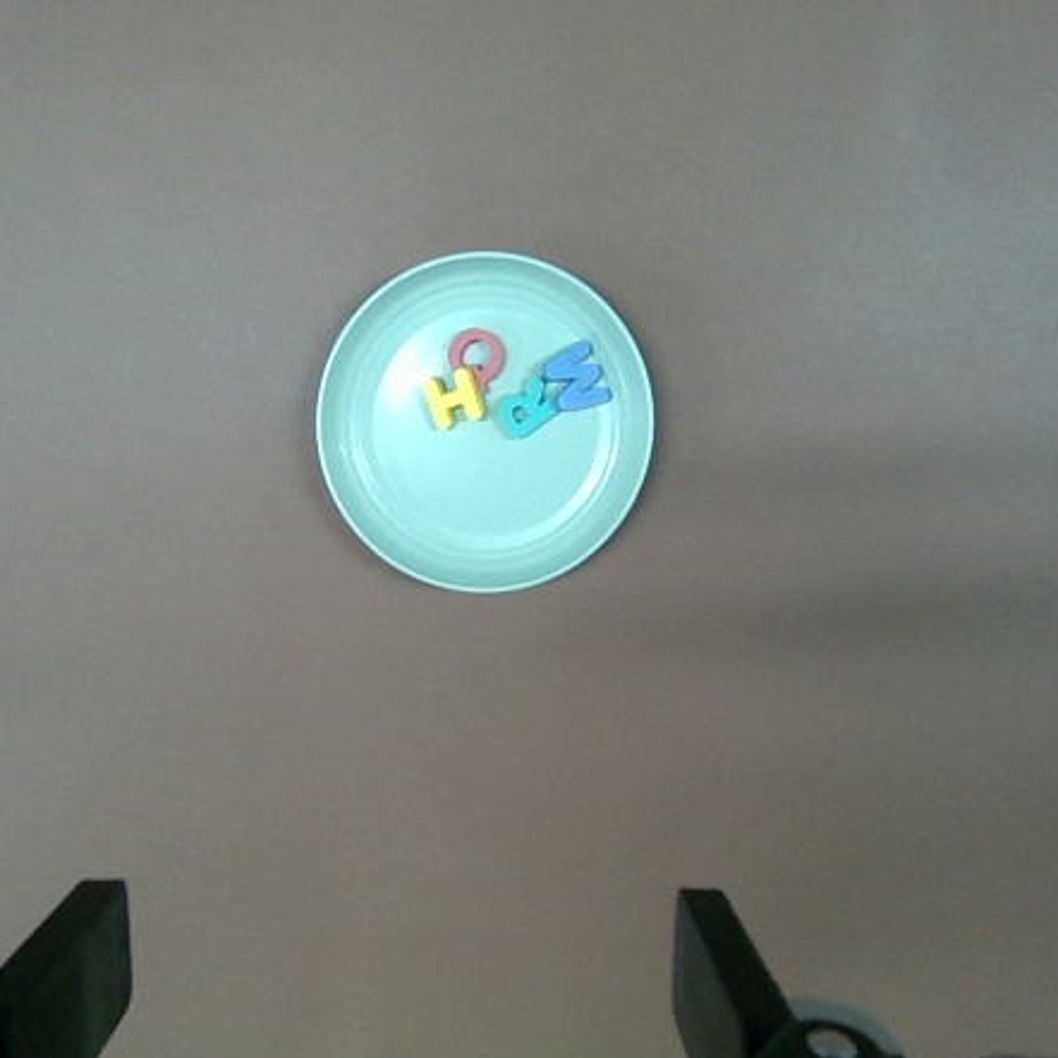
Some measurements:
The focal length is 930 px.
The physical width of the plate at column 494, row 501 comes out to 7.8 inches.
